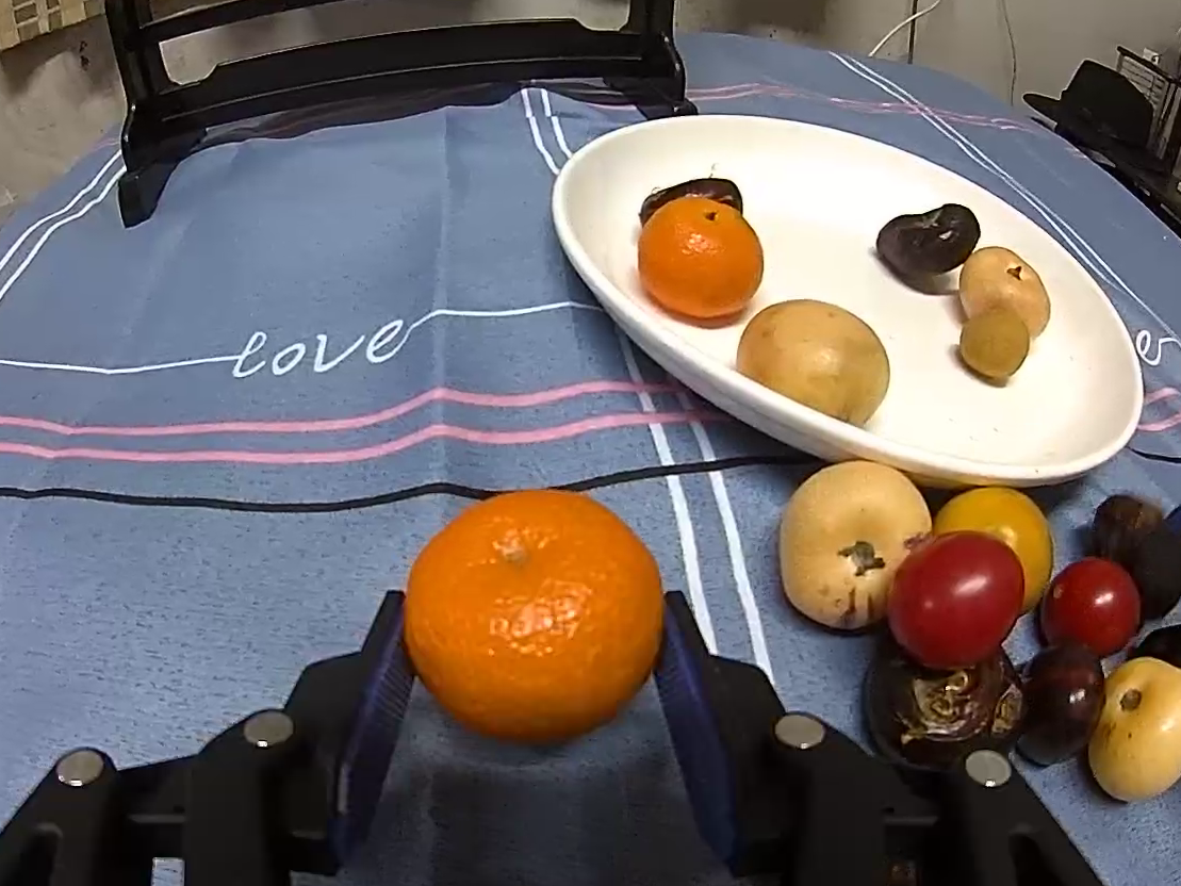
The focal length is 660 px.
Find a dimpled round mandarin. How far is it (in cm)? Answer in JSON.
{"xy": [531, 613], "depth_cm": 9.5}
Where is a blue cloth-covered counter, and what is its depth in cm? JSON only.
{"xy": [105, 614], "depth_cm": 14.0}
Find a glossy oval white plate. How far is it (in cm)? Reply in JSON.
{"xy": [851, 189], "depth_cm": 29.4}
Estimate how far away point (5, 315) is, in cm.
23.3
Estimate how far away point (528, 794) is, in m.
0.119
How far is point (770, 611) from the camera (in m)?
0.153
